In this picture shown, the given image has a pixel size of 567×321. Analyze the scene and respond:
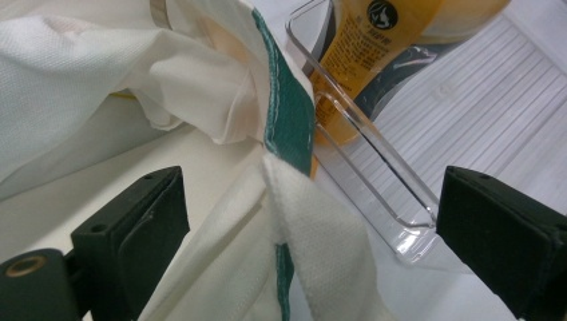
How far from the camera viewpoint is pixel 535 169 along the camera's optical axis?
0.228 metres

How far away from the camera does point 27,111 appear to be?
11.2 cm

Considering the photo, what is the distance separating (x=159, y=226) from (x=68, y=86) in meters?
0.079

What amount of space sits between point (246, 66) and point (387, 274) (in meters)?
0.153

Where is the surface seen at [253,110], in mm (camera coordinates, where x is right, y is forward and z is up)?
(-16, 161, 27)

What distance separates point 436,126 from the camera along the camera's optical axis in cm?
22.3

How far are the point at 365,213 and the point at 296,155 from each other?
127mm

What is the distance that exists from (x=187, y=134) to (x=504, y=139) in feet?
0.800

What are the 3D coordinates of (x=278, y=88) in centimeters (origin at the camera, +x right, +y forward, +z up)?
(-0.1, 7.7, 1.9)

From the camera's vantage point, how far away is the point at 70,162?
0.164m

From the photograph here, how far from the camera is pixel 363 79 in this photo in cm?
12.8

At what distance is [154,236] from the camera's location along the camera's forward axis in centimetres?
7.4

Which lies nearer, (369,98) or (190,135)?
(369,98)

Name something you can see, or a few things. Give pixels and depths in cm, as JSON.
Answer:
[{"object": "bottle", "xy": [375, 40], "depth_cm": 10.3}]

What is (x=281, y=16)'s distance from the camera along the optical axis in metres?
0.230

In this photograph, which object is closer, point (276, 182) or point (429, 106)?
point (276, 182)

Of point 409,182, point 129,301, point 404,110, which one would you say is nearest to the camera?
point 129,301

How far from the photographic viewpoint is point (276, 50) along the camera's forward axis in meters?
0.078
